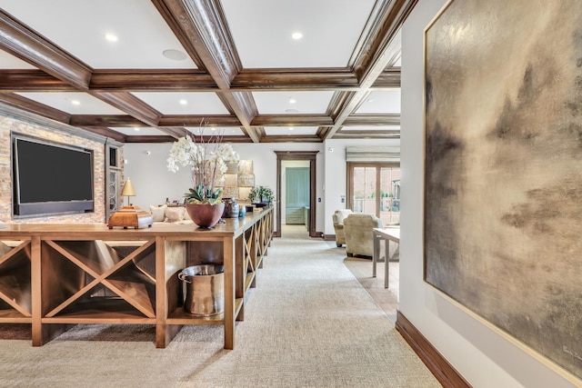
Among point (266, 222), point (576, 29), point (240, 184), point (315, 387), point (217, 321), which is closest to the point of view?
point (576, 29)

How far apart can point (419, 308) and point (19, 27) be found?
4.11 metres

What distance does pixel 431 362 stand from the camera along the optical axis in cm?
185

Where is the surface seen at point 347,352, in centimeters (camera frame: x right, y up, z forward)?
(41, -114, 209)

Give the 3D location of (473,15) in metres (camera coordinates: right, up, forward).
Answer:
(0.84, 0.82, 1.34)

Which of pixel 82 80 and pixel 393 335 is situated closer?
pixel 393 335

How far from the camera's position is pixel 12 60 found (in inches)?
130

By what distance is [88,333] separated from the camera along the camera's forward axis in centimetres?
235

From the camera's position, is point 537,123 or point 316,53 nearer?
point 537,123

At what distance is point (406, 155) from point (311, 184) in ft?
18.2

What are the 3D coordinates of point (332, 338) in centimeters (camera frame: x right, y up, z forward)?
(33, -114, 229)

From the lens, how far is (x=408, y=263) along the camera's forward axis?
7.32 ft

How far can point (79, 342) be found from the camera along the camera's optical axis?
87.2 inches

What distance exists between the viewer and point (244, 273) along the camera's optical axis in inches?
102

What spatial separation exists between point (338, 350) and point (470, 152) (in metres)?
1.61

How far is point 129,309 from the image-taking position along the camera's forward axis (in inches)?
91.0

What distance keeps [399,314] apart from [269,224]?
3.90 metres

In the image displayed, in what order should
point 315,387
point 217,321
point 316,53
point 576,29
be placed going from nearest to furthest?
point 576,29 < point 315,387 < point 217,321 < point 316,53

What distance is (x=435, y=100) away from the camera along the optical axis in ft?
5.63

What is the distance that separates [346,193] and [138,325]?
5.73 metres

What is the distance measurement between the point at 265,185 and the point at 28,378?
20.2 ft

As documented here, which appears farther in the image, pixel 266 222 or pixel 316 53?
pixel 266 222

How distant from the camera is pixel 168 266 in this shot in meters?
2.19
